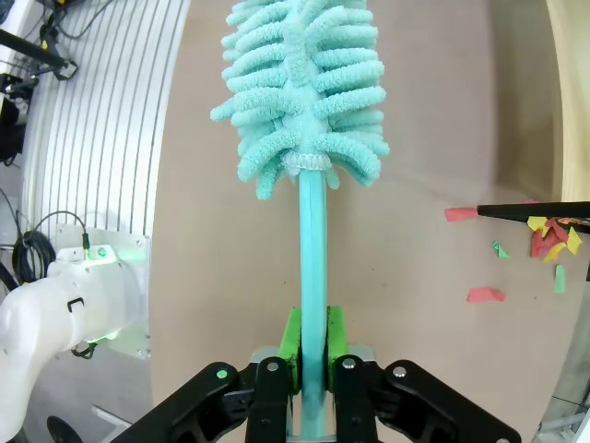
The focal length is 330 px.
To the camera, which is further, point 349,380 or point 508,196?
point 508,196

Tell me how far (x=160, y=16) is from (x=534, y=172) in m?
0.688

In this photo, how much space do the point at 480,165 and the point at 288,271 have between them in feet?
0.856

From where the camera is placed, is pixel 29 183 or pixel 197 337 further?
pixel 29 183

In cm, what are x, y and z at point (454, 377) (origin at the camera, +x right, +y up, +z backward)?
(20.4, -19.0, -36.2)

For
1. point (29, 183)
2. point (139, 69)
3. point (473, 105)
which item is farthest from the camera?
point (29, 183)

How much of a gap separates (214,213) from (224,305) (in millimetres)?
112

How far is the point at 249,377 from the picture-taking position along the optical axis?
103mm

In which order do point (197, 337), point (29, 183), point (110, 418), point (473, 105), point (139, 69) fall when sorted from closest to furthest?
point (473, 105) → point (197, 337) → point (139, 69) → point (29, 183) → point (110, 418)

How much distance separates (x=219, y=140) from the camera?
382 millimetres

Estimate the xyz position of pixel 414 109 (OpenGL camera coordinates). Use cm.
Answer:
(13.8, 13.8, -35.0)

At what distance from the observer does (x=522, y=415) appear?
1.150 feet

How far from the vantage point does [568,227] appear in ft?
1.065

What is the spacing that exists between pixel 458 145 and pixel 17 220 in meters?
0.888

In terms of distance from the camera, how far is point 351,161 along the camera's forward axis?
0.356 ft

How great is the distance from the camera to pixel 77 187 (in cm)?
57.1

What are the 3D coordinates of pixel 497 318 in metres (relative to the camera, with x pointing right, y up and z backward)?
(0.253, -0.113, -0.351)

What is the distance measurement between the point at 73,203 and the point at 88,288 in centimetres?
23.7

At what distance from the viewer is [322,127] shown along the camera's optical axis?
0.107 m

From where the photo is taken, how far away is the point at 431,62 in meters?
0.343

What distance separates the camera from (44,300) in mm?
358

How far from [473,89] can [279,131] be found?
348mm

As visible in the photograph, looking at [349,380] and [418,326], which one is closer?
[349,380]
